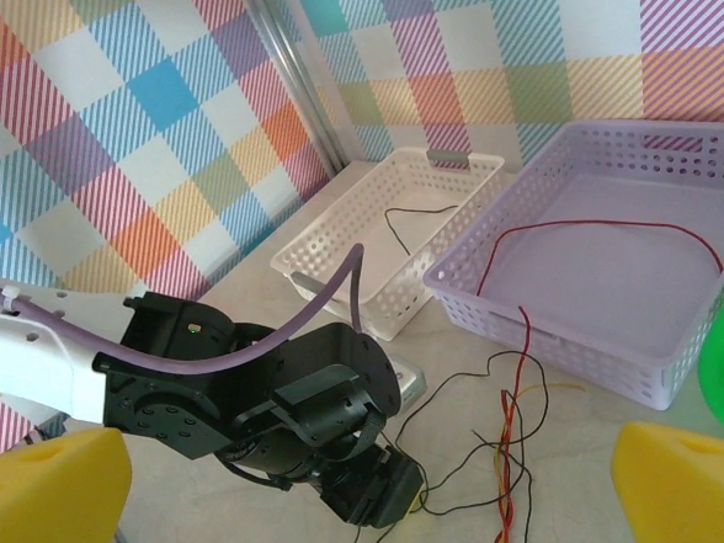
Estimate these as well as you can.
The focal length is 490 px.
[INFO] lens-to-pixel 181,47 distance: 31.0 inches
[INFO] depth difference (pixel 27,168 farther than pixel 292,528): 8.3 inches
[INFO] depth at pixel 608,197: 24.6 inches
